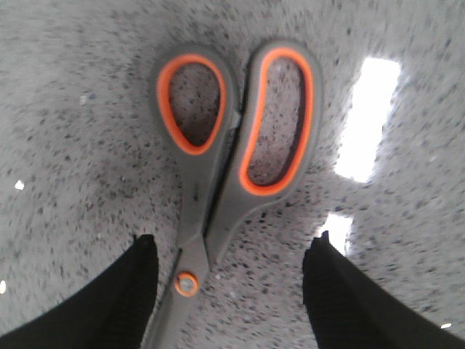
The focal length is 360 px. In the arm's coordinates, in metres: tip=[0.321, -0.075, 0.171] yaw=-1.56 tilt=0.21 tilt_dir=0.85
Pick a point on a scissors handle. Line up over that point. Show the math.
Scissors handle: at (241, 196)
Going straight down, the gripper lands at: (247, 209)
Offset right in the image ≈ -0.003 m
Offset up in the image ≈ 0.006 m
Image right, in the arm's axes = (cos(yaw), sin(yaw)) = (cos(-1.56), sin(-1.56)) = (0.011, -1.000)
Image up, in the arm's axes = (-sin(yaw), cos(yaw)) = (1.000, 0.011)
Move = offset right · image right + offset up · image up = -0.003 · (0.011, -1.000) + 0.006 · (1.000, 0.011) = (0.006, 0.003) m
Target = tip + move = (0.321, -0.075) + (0.006, 0.003) = (0.327, -0.072) m
Length of the move = √(0.006² + 0.003²) = 0.007 m
Lined up already (within 0.02 m)? 0.007 < 0.02, so yes
